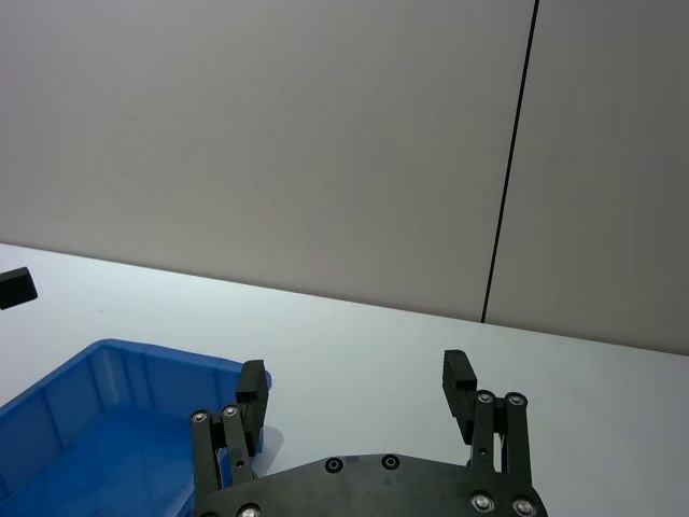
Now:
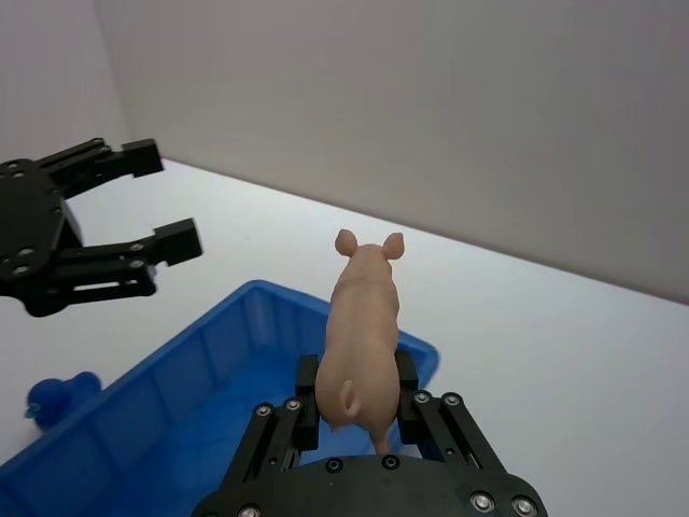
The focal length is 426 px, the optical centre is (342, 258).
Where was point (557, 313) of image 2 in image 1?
[379, 338]
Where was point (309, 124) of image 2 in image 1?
[155, 200]
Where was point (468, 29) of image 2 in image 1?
[282, 120]
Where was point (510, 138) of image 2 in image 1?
[327, 202]
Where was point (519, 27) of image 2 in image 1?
[319, 119]
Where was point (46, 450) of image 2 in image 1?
out of view
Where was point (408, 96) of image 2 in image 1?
[242, 172]
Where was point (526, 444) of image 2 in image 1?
[355, 441]
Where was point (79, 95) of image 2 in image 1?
out of view
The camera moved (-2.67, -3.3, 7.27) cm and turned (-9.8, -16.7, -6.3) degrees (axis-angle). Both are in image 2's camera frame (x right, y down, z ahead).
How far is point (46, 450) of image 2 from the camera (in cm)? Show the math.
Match in image 1: out of view, so can't triangulate
Estimated depth ≈ 24.4 cm
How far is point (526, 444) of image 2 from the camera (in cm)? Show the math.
Match in image 1: (355, 441)
Lens distortion: small
Without the rotation = (355, 441) rotated by (9.8, 16.7, 6.3) degrees = (463, 373)
Shift in y = 373 − 444 = -71 px
Pixels from centre = 373 − 258 = 115 px
Depth = (focal length × move down − pixels from centre × move ahead) / shift = (426 × (-3.3) − 115 × 7.27) / (-71) = (-1405.8 − 836.05) / (-71) = -2241.85 / (-71) = 31.6 cm
